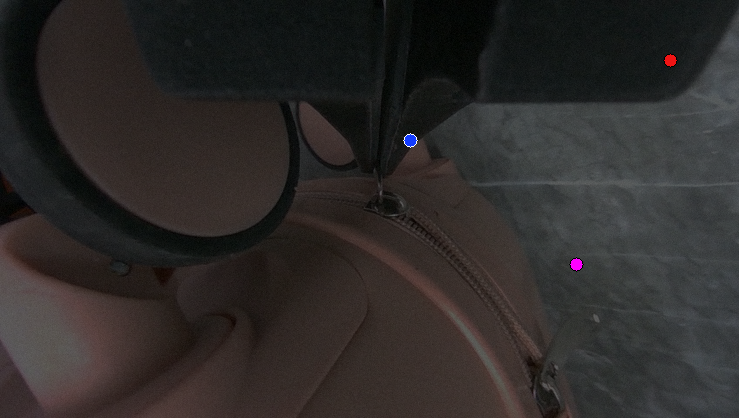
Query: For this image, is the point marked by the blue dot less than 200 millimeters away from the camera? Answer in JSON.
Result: {"value": true}
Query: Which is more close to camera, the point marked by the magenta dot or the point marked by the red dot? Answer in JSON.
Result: {"value": "point marked by the red dot"}
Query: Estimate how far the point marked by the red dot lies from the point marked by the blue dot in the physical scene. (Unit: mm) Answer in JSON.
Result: {"value_mm": 77}
